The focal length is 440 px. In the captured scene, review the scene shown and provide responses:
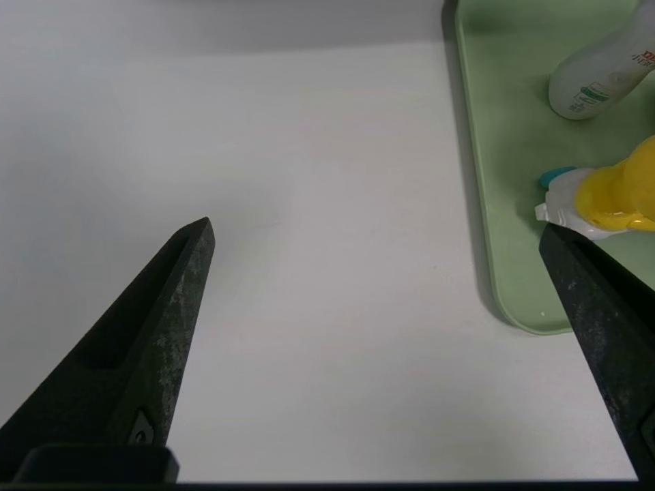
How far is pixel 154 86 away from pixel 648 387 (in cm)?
33.3

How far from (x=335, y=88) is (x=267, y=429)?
24.3cm

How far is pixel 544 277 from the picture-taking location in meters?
0.31

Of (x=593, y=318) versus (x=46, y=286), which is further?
(x=46, y=286)

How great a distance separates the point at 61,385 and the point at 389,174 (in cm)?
27.1

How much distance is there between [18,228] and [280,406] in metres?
0.21

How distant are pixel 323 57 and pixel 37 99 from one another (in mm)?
205

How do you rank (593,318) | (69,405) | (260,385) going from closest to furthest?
(69,405) < (593,318) < (260,385)

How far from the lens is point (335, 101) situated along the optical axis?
32.2 cm

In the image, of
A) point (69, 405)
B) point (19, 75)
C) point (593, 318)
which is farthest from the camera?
point (19, 75)

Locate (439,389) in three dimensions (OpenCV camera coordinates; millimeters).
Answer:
(77, 99, 299)

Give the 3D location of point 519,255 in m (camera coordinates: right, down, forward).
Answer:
(0.138, 0.007, 0.311)

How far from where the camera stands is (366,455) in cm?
29.2

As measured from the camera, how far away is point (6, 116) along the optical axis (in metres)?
0.31

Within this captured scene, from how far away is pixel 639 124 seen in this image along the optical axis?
0.33 m

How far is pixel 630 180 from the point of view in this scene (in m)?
0.23

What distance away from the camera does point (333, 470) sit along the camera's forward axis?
0.29m

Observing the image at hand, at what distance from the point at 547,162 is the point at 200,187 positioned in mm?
253

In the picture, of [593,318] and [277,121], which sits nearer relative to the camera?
[593,318]

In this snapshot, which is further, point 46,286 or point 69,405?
point 46,286

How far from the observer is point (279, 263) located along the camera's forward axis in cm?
30.6

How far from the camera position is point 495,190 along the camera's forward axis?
316 mm

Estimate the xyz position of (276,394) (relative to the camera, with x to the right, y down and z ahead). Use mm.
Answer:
(-34, 100, 295)
